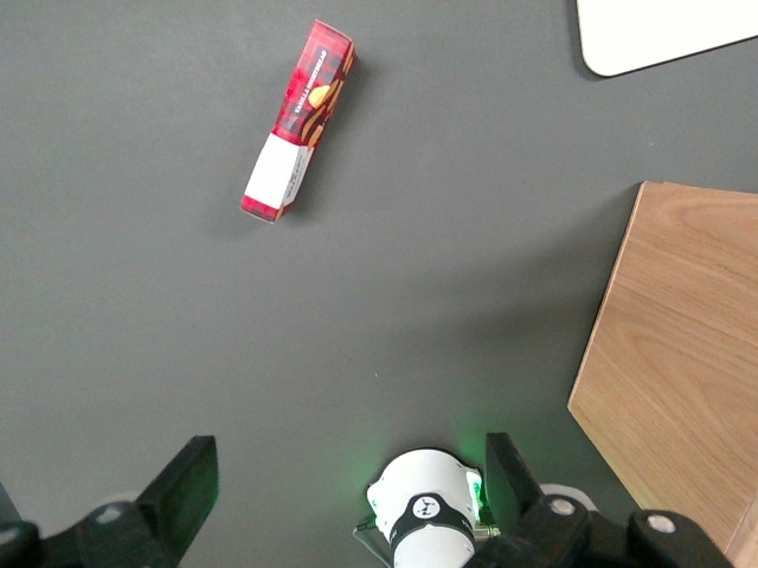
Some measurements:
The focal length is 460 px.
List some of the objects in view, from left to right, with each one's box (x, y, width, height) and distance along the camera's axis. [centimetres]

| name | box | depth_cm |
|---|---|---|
| red snack box | [240, 21, 115, 201] | 47.4 |
| white flat panel | [577, 0, 181, 76] | 54.9 |

